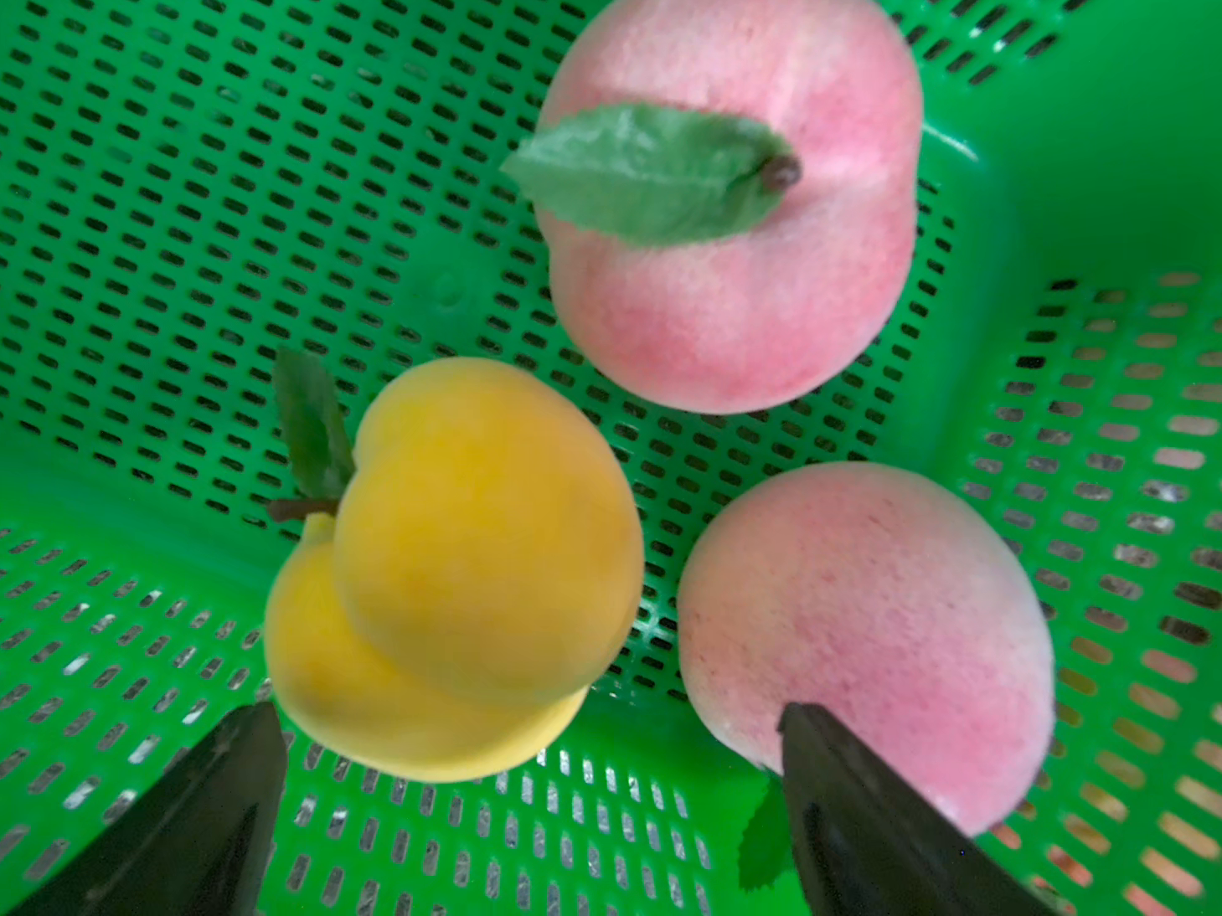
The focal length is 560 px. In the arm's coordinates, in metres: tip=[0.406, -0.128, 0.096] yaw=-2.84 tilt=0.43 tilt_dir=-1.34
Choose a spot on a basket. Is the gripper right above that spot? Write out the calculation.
Basket: at (111, 150)
Spot straight below the gripper: (527, 717)
Offset right in the image ≈ -0.116 m
Offset up in the image ≈ 0.118 m
Image right, in the arm's axes = (cos(yaw), sin(yaw)) = (cos(-2.84), sin(-2.84)) = (-0.955, -0.297)
Image up, in the arm's axes = (-sin(yaw), cos(yaw)) = (0.297, -0.955)
Move = offset right · image right + offset up · image up = -0.116 · (-0.955, -0.297) + 0.118 · (0.297, -0.955) = (0.146, -0.078) m
New position = tip + move = (0.406, -0.128) + (0.146, -0.078) = (0.552, -0.206) m
Distance to move = √(0.146² + (-0.078)²) = 0.166 m
Lined up (within 0.02 m)? 0.166 ≥ 0.02, so no
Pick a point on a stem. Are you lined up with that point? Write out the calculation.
Stem: at (781, 171)
Spot straight below the gripper: (527, 717)
Offset right in the image ≈ 0.041 m
Offset up in the image ≈ 0.087 m
Image right, in the arm's axes = (cos(yaw), sin(yaw)) = (cos(-2.84), sin(-2.84)) = (-0.955, -0.297)
Image up, in the arm's axes = (-sin(yaw), cos(yaw)) = (0.297, -0.955)
Move = offset right · image right + offset up · image up = 0.041 · (-0.955, -0.297) + 0.087 · (0.297, -0.955) = (-0.013, -0.095) m
New position = tip + move = (0.406, -0.128) + (-0.013, -0.095) = (0.393, -0.223) m
Distance to move = √((-0.013)² + (-0.095)²) = 0.096 m
Lined up (within 0.02 m)? 0.096 ≥ 0.02, so no
